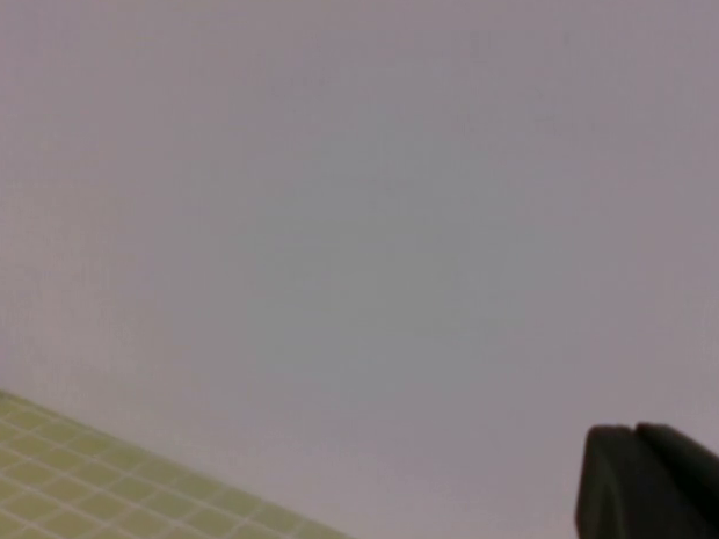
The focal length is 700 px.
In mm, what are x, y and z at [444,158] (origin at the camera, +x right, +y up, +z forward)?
(59, 78, 493)

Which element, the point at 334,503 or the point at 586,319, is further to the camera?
the point at 334,503

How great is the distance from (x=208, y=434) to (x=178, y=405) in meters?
0.040

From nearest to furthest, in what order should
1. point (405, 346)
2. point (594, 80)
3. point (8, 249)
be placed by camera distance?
point (594, 80), point (405, 346), point (8, 249)

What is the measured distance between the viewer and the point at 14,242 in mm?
693

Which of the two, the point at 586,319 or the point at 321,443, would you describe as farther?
the point at 321,443

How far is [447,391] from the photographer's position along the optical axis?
1.771ft

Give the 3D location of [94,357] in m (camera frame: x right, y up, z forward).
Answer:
(-0.259, -0.086, 0.689)

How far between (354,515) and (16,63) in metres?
0.499

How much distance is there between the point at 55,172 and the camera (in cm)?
64.8

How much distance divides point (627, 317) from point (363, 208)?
200 mm

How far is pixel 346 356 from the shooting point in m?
0.569

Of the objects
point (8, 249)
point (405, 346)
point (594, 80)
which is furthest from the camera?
point (8, 249)

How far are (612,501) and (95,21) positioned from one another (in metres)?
0.600

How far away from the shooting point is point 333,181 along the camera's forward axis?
534mm

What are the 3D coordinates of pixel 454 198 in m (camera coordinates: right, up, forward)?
(0.067, 0.050, 0.498)

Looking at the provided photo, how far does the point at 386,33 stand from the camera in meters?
0.489

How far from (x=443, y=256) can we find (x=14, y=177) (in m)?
0.425

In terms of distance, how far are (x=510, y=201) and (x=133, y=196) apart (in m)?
0.330

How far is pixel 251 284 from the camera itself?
23.21 inches

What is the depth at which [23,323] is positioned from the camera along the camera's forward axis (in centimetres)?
71.8

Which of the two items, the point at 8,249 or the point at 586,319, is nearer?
the point at 586,319

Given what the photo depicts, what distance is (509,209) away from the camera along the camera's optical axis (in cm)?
48.3
